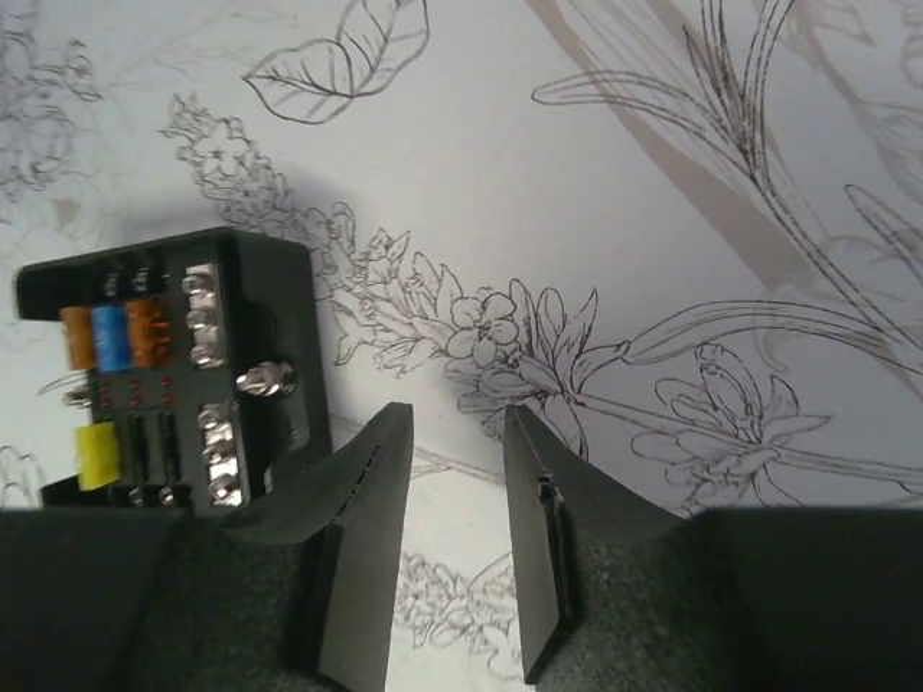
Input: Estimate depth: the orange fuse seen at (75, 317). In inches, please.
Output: 6.6 inches or so.
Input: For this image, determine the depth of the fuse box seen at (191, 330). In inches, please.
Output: It's 6.5 inches away.
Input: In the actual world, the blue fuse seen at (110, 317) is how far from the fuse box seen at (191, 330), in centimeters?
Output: ~2.4 centimeters
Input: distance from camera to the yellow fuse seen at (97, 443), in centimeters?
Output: Roughly 17.1 centimeters.
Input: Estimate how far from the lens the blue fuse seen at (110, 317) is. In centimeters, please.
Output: That's 16.4 centimeters.
